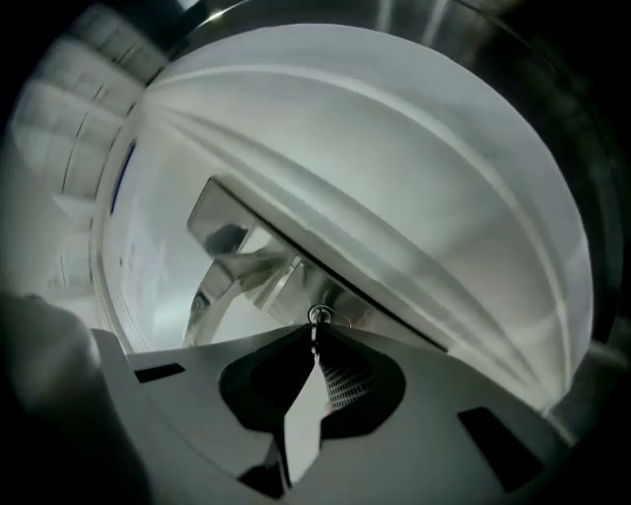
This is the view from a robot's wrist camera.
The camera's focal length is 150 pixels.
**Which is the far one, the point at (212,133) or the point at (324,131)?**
point at (212,133)

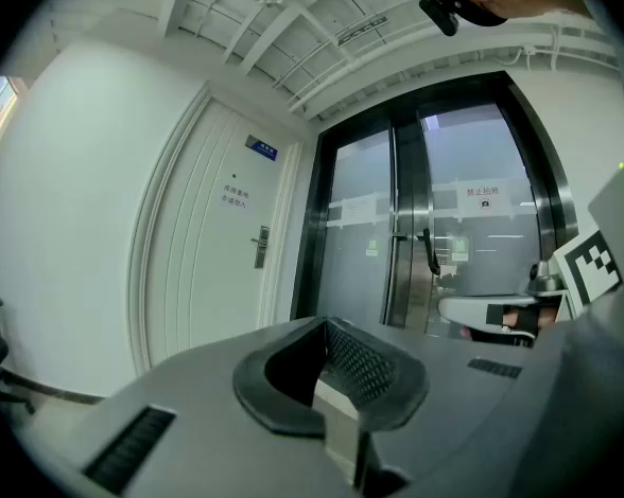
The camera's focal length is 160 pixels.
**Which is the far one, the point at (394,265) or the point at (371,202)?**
point at (371,202)

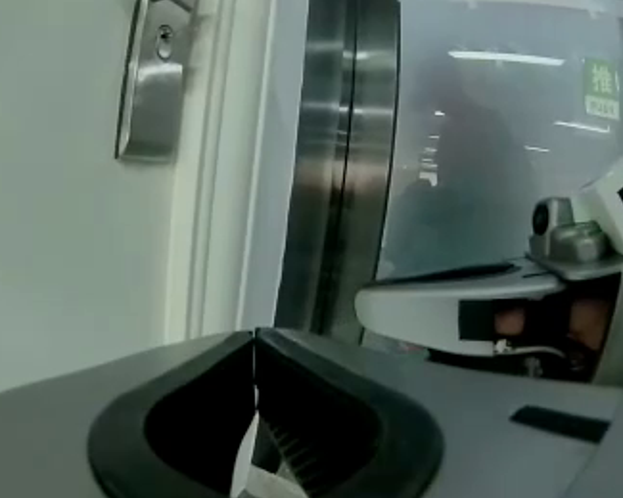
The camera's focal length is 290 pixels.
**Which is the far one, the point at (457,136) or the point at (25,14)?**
point at (457,136)

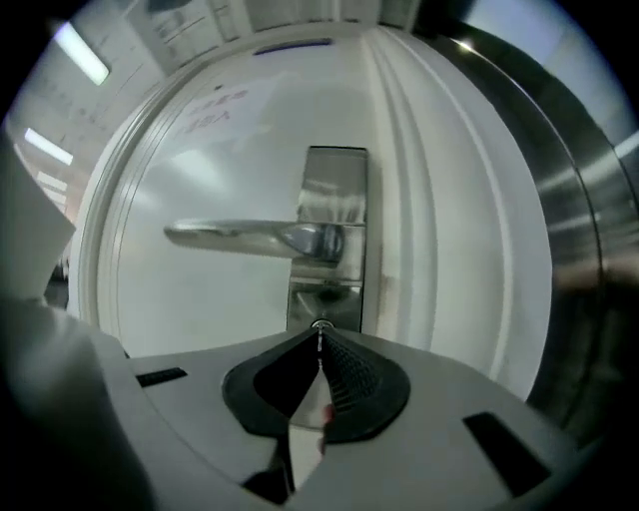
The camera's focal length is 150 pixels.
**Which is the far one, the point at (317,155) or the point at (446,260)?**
point at (317,155)

